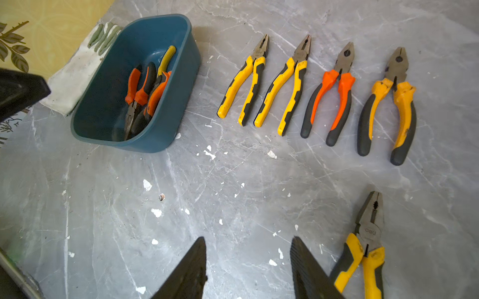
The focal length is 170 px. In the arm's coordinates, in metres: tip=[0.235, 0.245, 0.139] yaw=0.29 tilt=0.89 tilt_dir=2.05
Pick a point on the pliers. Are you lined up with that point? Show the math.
Pliers: pixel (398, 64)
Where the gripper would land if lowered vertically: (269, 235)
Offset right in the picture: about 0.191 m
Offset up in the picture: about 0.205 m
Picture right, in the arm's axes = (cos(yaw), sin(yaw)) = (cos(0.29), sin(0.29)) = (0.958, 0.286)
Picture up, in the arm's axes = (-sin(yaw), cos(yaw)) = (-0.286, 0.958)
Move = offset right * picture right + offset up * picture up = 0.191 * (0.958, 0.286) + 0.205 * (-0.286, 0.958) = (0.124, 0.251) m
Target = tip + move = (0.235, 0.245) + (0.124, 0.251) = (0.359, 0.496) m
Distance to move = sqrt(0.124^2 + 0.251^2) = 0.280 m
Lined up (within 0.02 m)? 0.280 >= 0.02, so no
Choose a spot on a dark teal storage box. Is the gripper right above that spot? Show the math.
Dark teal storage box: pixel (142, 44)
Where the gripper would land if lowered vertically: (269, 235)
Offset right in the picture: about -0.237 m
Offset up in the picture: about 0.328 m
Picture right, in the arm's axes = (cos(yaw), sin(yaw)) = (cos(0.29), sin(0.29)) = (0.958, 0.286)
Picture up, in the arm's axes = (-sin(yaw), cos(yaw)) = (-0.286, 0.958)
Move = offset right * picture right + offset up * picture up = -0.237 * (0.958, 0.286) + 0.328 * (-0.286, 0.958) = (-0.321, 0.246) m
Target = tip + move = (0.235, 0.245) + (-0.321, 0.246) = (-0.086, 0.491) m
Distance to move = sqrt((-0.321)^2 + 0.246^2) = 0.404 m
Lined up (within 0.02 m)? 0.404 >= 0.02, so no
